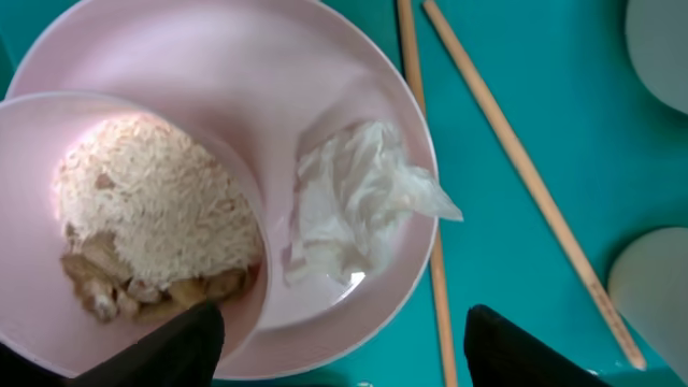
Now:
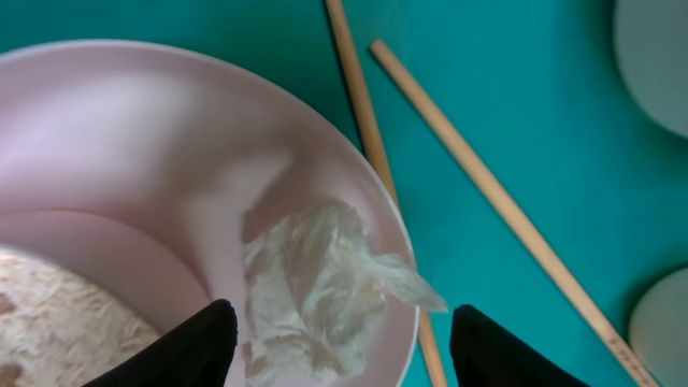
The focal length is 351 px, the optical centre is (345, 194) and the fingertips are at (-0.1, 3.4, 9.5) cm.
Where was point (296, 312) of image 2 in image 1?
[336, 216]
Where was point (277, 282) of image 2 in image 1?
[325, 188]
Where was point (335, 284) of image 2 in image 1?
[377, 185]
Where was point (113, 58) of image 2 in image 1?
out of view
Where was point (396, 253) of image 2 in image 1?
[425, 168]
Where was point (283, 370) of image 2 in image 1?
[317, 268]
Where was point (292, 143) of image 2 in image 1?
[350, 75]
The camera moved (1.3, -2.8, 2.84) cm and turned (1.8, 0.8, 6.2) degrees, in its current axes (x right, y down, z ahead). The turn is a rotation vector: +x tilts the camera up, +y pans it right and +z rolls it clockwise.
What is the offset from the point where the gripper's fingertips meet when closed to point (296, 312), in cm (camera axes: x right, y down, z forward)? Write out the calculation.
Same point in image 1: (336, 216)
Lens distortion: small
With the camera's turn undone = (336, 216) rotated by (-1.8, -0.8, -6.2) degrees = (334, 228)
Shift in y = 228 − 312 = -84 px
Pixels from centre = 228 − 194 = 34 px
Depth = (focal length × move down − pixels from centre × move ahead) / shift = (351 × (-2.8) − 34 × 2.84) / (-84) = (-982.8 − 96.56) / (-84) = -1079.36 / (-84) = 12.8 cm
Right of the camera = (x − centre x) × depth / focal length = (296 − 345) × 12.8 / 351 = -1.8 cm
Down from the camera = (y − centre y) × depth / focal length = (312 − 194) × 12.8 / 351 = 4.3 cm
From the fingertips = (right, down, depth) − fingertips = (-1.8, 4.3, 12.8) − (-0.1, 3.4, 9.5) = (-1.7, 0.9, 3.3) cm
If I closed now, would that point be between the fingertips? no
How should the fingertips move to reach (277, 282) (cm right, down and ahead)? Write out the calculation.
Same point in image 1: (325, 188)
Lens distortion: small
With the camera's turn undone = (325, 188) rotated by (-1.8, -0.8, -6.2) degrees = (320, 201)
Shift in y = 201 − 282 = -81 px
Pixels from centre = 201 − 194 = 7 px
Depth = (focal length × move down − pixels from centre × move ahead) / shift = (351 × (-2.8) − 7 × 2.84) / (-81) = (-982.8 − 19.88) / (-81) = -1002.68 / (-81) = 12.4 cm
Right of the camera = (x − centre x) × depth / focal length = (277 − 345) × 12.4 / 351 = -2.4 cm
Down from the camera = (y − centre y) × depth / focal length = (282 − 194) × 12.4 / 351 = 3.1 cm
From the fingertips = (right, down, depth) − fingertips = (-2.4, 3.1, 12.4) − (-0.1, 3.4, 9.5) = (-2.3, -0.3, 2.9) cm
If I closed now, would that point be between the fingertips? no
